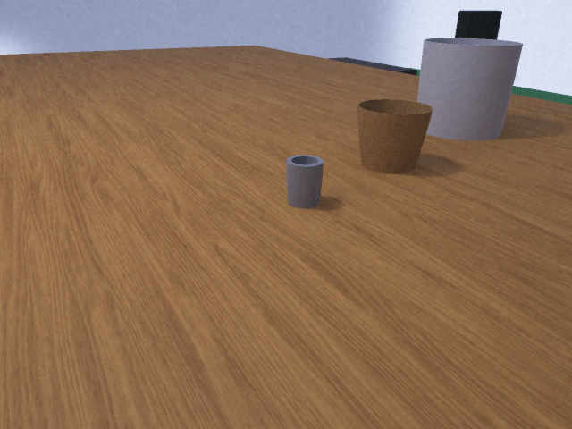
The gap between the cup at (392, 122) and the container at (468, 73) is 108 millimeters.
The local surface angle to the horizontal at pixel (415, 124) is 83 degrees.
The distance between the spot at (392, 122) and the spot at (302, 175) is 126 millimeters.
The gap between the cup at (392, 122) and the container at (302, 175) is 91 millimeters.
